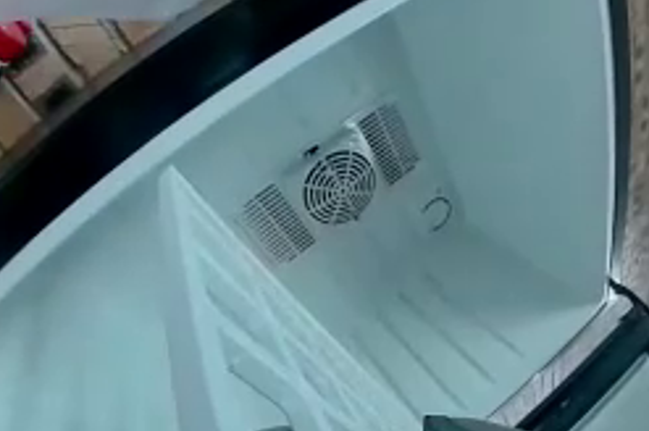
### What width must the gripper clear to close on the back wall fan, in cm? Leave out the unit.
8.0

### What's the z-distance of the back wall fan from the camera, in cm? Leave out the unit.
40.2

